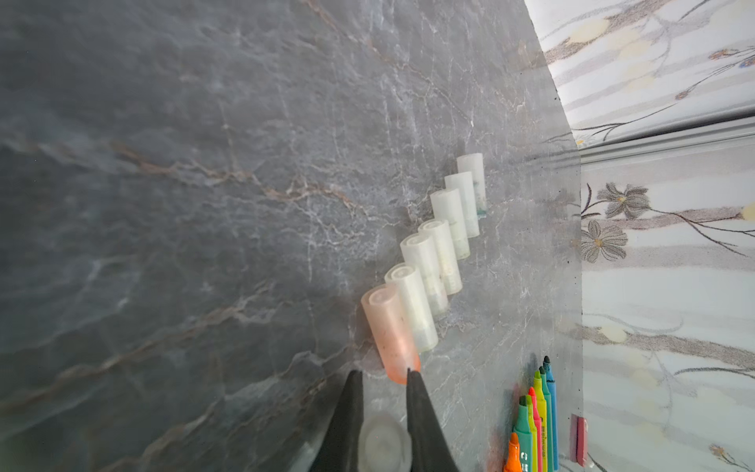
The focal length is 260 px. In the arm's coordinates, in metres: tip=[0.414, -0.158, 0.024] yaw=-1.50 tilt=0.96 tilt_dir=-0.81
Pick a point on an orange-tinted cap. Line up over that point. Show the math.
Orange-tinted cap: at (391, 333)
Spot straight below the gripper: (356, 374)
Error right in the picture: about 0.006 m
Error up in the picture: about 0.016 m
Picture right, in the arm's axes = (cos(yaw), sin(yaw)) = (cos(-1.50), sin(-1.50)) = (0.071, -0.997)
Picture up, in the arm's axes = (-sin(yaw), cos(yaw)) = (0.997, 0.071)
Move = error right * picture right + error up * picture up = 0.006 * (0.071, -0.997) + 0.016 * (0.997, 0.071) = (0.016, -0.005) m
New position = tip + move = (0.414, -0.158) + (0.016, -0.005) = (0.430, -0.163) m
Distance to move = sqrt(0.016^2 + (-0.005)^2) = 0.017 m
Lined up to begin with (within 0.02 m)? 0.017 < 0.02, so yes
